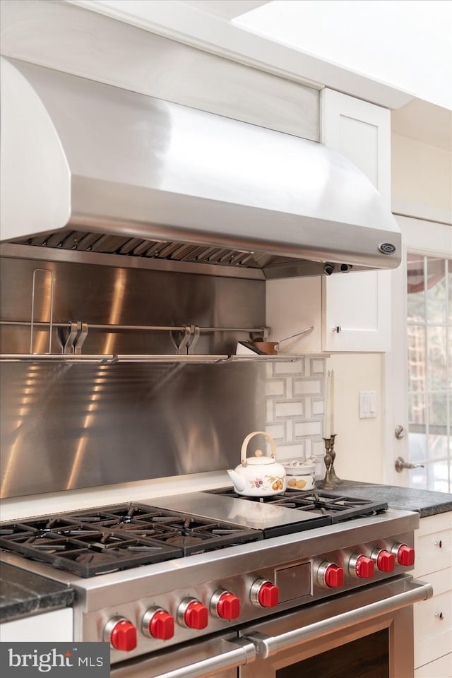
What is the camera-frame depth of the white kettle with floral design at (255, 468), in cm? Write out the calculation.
Edge pixels: (256, 431), (256, 497)
True size parallel to the image plane ≈ 21.9 cm
Size in the image = 497 − 431 = 66 px
Focal length ≈ 740 px
Distance from the camera = focal length × true size / size in the image = 740 × 21.9 / 66 = 245.5 cm
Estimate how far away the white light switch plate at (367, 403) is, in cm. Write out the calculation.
Edge pixels: (367, 390), (367, 419)
True size parallel to the image plane ≈ 12.9 cm
Size in the image = 419 − 390 = 29 px
Distance from the camera = focal length × true size / size in the image = 740 × 12.9 / 29 = 329.2 cm
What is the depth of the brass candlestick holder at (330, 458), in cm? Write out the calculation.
Edge pixels: (332, 434), (332, 488)
True size parallel to the image plane ≈ 20.9 cm
Size in the image = 488 − 434 = 54 px
Distance from the camera = focal length × true size / size in the image = 740 × 20.9 / 54 = 286.4 cm
